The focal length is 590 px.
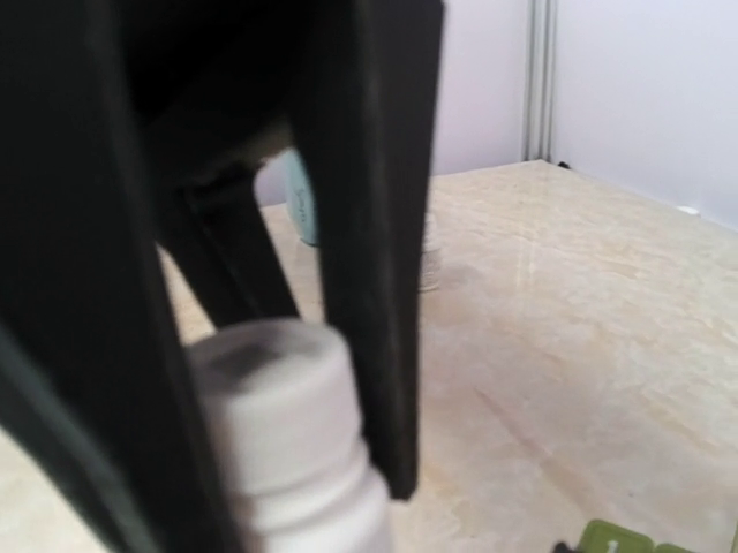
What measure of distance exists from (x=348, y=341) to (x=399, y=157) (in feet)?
0.09

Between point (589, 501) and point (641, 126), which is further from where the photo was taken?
point (641, 126)

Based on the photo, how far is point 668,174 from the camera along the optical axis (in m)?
0.68

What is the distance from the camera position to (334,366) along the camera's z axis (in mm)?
69

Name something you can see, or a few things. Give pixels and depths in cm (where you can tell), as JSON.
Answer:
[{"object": "pill-box", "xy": [623, 539]}, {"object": "bottle", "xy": [283, 425], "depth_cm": 6.3}, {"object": "light blue mug", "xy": [300, 202], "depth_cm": 53.9}]

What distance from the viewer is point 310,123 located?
74 millimetres

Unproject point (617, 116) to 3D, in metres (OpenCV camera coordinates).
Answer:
(0.341, -0.215, 0.738)

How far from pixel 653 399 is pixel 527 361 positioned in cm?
8.3

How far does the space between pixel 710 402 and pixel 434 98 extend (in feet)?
1.09

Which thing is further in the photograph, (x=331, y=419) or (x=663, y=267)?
(x=663, y=267)

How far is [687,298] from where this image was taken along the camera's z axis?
0.44m

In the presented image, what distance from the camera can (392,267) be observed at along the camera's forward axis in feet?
0.24

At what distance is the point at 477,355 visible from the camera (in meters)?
0.38

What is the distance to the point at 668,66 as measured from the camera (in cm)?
64.4

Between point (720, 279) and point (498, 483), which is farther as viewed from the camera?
point (720, 279)

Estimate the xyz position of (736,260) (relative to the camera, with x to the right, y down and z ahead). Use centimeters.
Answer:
(35.2, -1.5, 49.9)

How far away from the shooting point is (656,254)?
1.709 feet

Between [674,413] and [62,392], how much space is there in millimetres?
349
